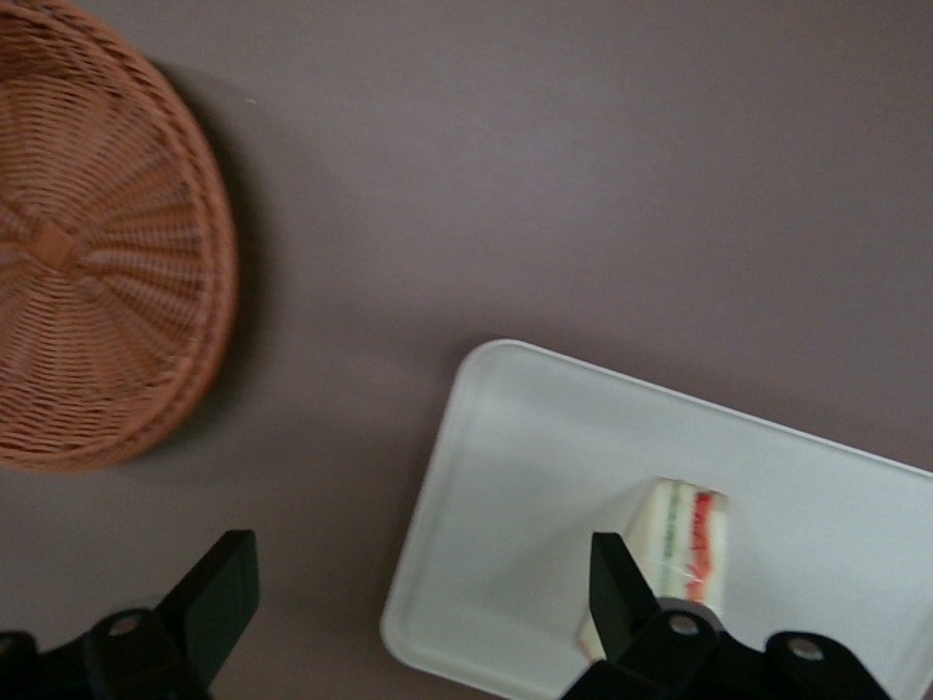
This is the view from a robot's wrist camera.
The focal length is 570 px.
### is the gripper right of the tray seen at (x=509, y=495)
Nope.

### What is the forward (approach-axis) distance from the jaw tips to the tray seen at (x=509, y=495)?
About 9 inches.

